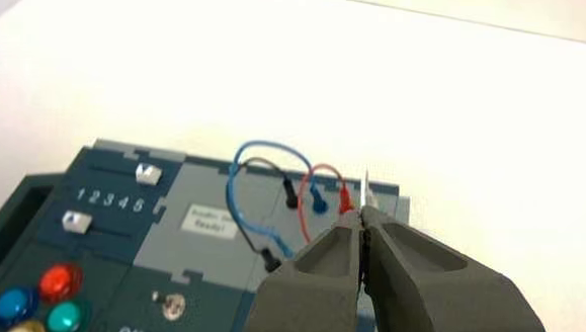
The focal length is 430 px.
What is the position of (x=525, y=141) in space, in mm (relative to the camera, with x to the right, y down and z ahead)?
(256, -27, 448)

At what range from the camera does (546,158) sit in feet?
1.419

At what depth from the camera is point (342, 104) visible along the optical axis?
52.1cm

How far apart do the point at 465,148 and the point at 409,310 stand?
0.412 m

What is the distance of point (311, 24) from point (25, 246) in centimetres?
43.4

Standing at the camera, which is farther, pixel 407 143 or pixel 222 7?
pixel 222 7

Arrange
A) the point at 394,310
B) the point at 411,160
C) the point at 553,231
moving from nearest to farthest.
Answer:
the point at 394,310
the point at 553,231
the point at 411,160

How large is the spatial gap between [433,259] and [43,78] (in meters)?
0.687

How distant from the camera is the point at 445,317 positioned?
72mm

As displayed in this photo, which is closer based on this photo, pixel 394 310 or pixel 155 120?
pixel 394 310

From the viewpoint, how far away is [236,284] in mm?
334

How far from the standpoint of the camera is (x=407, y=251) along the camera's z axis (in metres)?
0.100

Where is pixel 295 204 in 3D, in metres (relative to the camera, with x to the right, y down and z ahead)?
(0.003, 0.032, 0.360)

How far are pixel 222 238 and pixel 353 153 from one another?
0.190 meters

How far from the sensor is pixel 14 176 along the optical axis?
547 millimetres

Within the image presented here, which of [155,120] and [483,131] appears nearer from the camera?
[483,131]

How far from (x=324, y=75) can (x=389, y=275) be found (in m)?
0.474

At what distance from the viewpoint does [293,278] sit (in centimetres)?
8.6

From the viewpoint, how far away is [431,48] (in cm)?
54.8

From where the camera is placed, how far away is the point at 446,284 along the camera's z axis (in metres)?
0.081

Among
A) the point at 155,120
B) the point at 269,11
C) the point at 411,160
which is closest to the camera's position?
the point at 411,160

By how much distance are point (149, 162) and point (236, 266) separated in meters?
0.140

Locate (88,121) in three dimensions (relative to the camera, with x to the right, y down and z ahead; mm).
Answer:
(-261, -57, 579)
